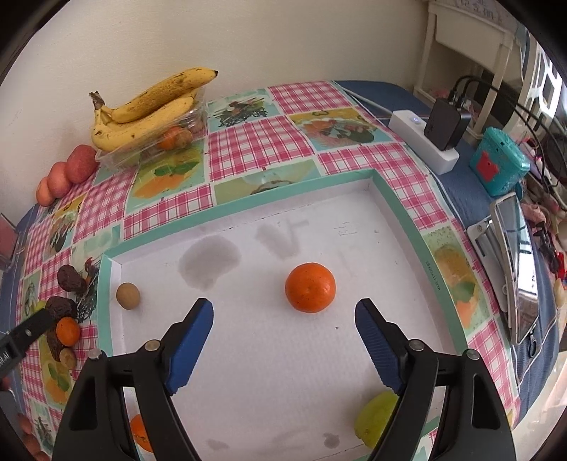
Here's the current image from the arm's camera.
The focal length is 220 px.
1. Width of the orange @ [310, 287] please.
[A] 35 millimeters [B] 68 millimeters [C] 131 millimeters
A
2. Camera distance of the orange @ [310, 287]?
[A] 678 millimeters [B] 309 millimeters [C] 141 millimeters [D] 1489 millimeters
C
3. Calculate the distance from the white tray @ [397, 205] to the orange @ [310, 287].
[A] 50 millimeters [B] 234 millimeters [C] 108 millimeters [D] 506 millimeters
C
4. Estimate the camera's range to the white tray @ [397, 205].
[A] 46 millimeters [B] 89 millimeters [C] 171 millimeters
C
